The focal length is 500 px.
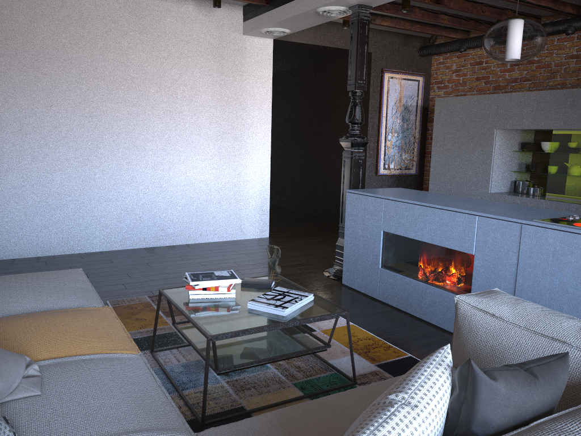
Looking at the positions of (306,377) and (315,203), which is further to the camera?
(315,203)

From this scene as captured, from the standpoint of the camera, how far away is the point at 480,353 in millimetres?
1873

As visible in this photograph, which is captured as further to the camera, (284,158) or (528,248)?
(284,158)

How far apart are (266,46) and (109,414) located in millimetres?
5190

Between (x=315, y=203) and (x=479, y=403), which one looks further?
(x=315, y=203)

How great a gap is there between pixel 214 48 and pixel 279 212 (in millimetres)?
3471

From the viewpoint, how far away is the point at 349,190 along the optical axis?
4.24 meters

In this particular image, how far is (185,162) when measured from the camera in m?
5.71

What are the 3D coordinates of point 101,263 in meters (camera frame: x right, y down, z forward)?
(-1.84, 0.41, 4.90)

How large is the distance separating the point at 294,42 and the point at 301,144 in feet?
7.93

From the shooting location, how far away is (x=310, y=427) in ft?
5.06

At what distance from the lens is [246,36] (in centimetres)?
584

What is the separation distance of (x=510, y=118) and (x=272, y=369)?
4.15 meters

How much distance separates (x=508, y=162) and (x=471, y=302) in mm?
4361

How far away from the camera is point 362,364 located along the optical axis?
112 inches

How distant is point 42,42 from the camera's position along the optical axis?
4.82m

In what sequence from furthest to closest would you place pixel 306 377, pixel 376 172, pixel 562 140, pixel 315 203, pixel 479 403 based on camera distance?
pixel 315 203 > pixel 376 172 > pixel 562 140 > pixel 306 377 > pixel 479 403

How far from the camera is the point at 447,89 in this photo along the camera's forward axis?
7.10 meters

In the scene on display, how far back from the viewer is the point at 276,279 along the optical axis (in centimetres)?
307

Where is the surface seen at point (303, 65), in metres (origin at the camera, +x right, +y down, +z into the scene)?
(0.22, -2.52, 8.12)

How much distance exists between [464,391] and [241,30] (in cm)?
540

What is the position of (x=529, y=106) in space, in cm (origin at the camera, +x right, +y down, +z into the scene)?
(250, -120, 527)

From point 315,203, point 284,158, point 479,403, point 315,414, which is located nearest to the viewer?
point 479,403
